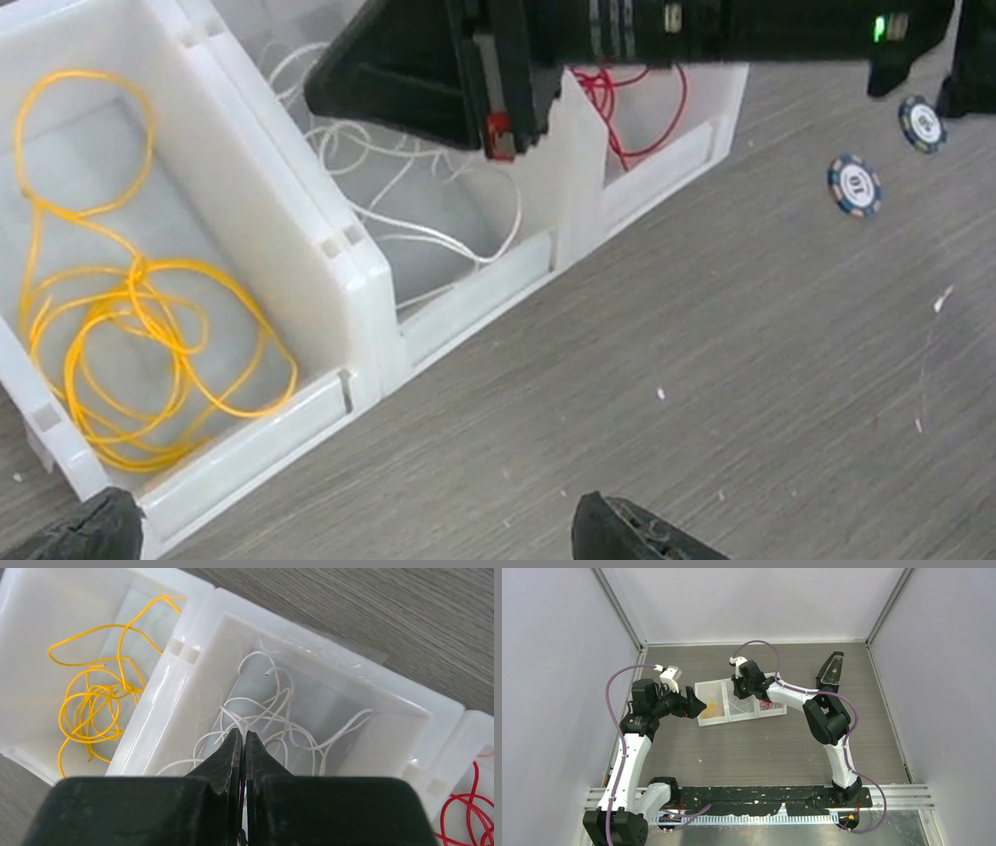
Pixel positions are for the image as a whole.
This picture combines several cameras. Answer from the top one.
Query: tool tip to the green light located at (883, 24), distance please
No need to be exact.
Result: Distance from the fingertips to the green light located at (883, 24): 8 inches.
